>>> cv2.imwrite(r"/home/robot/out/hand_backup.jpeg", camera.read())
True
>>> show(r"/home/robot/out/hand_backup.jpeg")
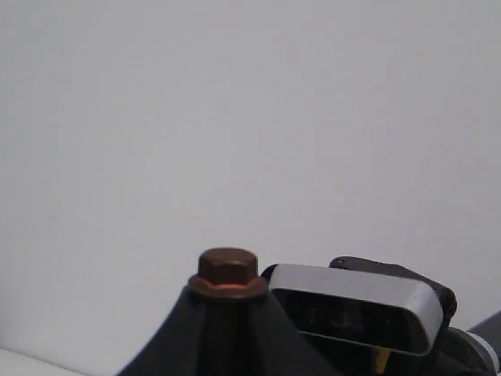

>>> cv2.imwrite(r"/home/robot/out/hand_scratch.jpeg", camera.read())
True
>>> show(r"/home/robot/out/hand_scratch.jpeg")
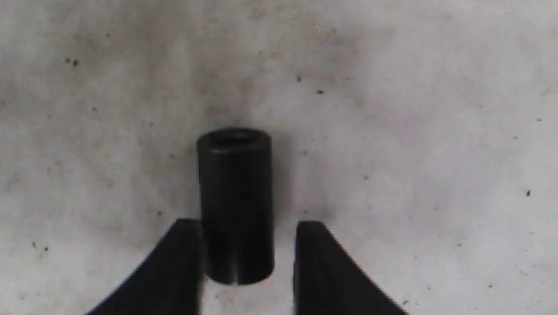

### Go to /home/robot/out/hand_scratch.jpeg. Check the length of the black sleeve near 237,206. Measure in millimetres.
37

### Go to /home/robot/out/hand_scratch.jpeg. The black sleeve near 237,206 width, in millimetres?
17

